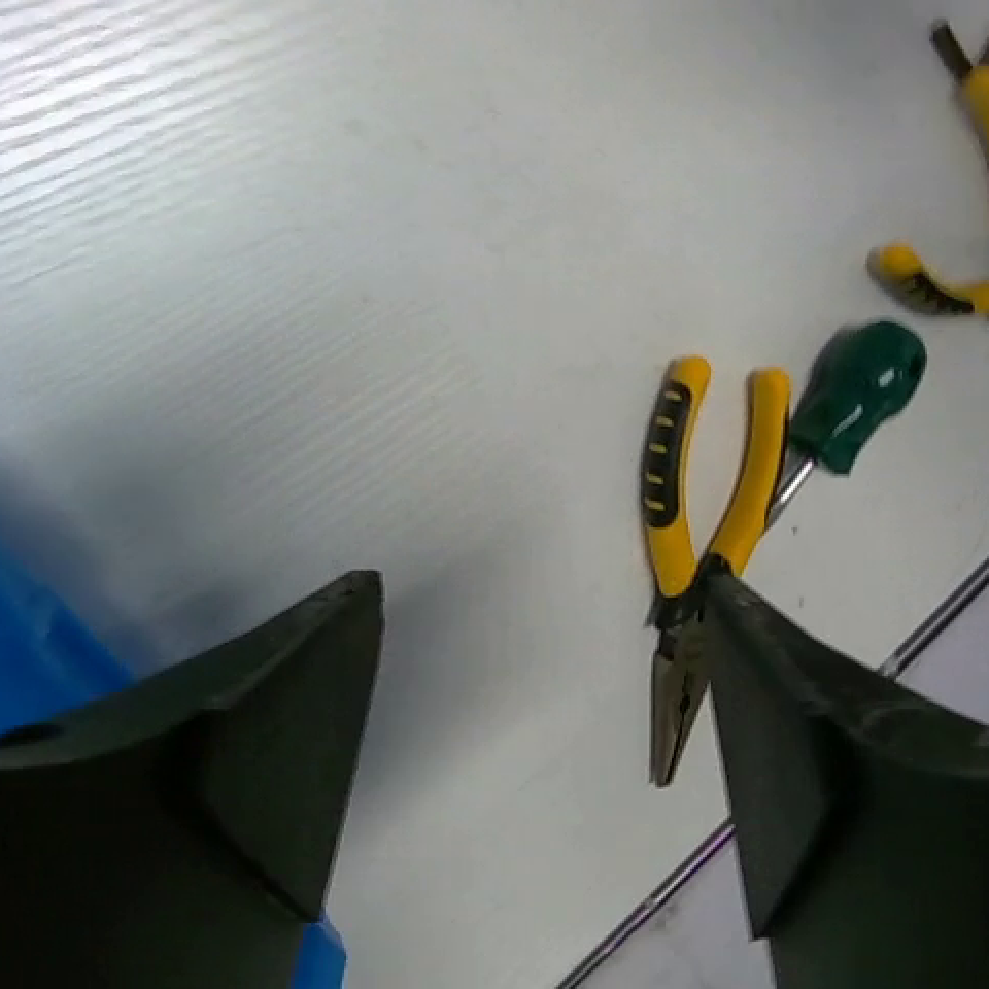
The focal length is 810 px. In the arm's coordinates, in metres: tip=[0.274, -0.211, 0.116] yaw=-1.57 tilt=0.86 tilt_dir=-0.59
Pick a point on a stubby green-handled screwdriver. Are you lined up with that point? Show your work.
Stubby green-handled screwdriver: at (868, 369)
Where the gripper would land if lowered straight down: (361, 499)
Error right in the image ≈ 0.183 m
Error up in the image ≈ 0.033 m
Image right, in the arm's axes = (cos(yaw), sin(yaw)) = (cos(-1.57), sin(-1.57)) = (0.001, -1.000)
Image up, in the arm's axes = (-sin(yaw), cos(yaw)) = (1.000, 0.001)
Move = error right × image right + error up × image up = 0.183 × (0.001, -1.000) + 0.033 × (1.000, 0.001) = (0.033, -0.183) m
Goal = tip + move = (0.274, -0.211) + (0.033, -0.183) = (0.307, -0.394) m
Length of the move = √(0.033² + (-0.183)²) = 0.186 m
Lined up (within 0.02 m)? 0.186 ≥ 0.02, so no
